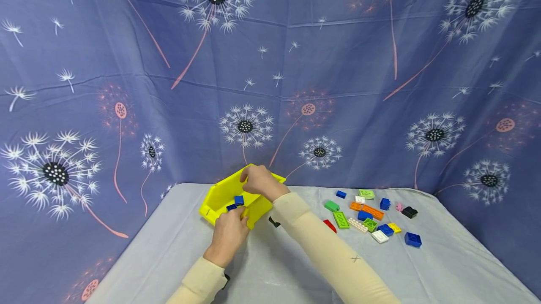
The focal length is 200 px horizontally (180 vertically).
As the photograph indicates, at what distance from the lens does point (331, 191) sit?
0.761 metres

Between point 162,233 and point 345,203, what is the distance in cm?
61.0

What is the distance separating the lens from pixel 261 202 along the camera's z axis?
23.54 inches

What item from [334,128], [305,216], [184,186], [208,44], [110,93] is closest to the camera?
[305,216]

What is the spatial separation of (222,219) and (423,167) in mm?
747

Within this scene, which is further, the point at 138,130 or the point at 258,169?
the point at 138,130

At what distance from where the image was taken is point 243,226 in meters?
0.475

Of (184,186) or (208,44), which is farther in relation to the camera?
(184,186)

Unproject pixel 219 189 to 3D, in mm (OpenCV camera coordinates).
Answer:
(-150, 138, 649)

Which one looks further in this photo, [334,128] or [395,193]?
[395,193]

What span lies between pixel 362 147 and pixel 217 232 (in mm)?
544

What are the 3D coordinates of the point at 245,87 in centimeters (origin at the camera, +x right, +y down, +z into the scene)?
(-5.8, -21.1, 57.9)

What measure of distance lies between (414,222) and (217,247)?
62.0cm

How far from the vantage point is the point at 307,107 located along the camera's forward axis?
59.8 cm

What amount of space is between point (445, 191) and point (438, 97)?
1.330ft

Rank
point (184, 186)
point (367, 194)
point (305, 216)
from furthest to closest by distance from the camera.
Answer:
point (184, 186), point (367, 194), point (305, 216)

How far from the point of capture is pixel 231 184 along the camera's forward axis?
0.686m

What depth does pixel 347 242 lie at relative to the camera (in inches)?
22.60

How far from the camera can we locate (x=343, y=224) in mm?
617

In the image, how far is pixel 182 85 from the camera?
577 millimetres

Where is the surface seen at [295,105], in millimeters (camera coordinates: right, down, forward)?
(92, -159, 596)

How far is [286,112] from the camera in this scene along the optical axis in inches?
24.13

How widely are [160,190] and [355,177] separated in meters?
0.732
